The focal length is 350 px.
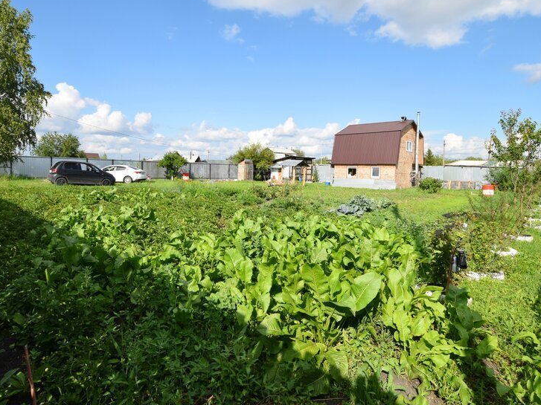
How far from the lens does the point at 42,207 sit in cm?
771

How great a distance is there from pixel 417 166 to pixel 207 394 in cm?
3358

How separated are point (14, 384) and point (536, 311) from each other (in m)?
4.87

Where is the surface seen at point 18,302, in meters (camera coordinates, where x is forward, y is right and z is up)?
(2.76, -2.03, -0.80)

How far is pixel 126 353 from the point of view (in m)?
2.46

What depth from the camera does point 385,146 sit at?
101 feet

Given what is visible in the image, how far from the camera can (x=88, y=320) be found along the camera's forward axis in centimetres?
264

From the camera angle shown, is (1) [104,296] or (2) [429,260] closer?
(1) [104,296]

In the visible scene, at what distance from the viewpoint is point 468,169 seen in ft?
119

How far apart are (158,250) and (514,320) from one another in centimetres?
413

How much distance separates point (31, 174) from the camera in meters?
27.1

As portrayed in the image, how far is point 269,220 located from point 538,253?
17.2 feet

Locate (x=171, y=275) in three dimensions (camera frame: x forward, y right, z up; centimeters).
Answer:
(318, -91, -67)

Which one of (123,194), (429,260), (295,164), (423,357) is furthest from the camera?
(295,164)

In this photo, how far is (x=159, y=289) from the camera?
3094 mm

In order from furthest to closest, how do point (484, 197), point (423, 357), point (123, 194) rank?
point (123, 194)
point (484, 197)
point (423, 357)

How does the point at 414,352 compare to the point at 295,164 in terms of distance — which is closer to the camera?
the point at 414,352

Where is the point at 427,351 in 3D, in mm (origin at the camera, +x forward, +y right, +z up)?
(2842, 1244, -1189)

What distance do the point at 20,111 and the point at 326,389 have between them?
2581 cm

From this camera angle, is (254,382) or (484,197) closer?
(254,382)

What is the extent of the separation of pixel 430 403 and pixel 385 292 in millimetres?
932

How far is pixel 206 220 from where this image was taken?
7.79 m

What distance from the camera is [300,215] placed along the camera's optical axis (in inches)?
213
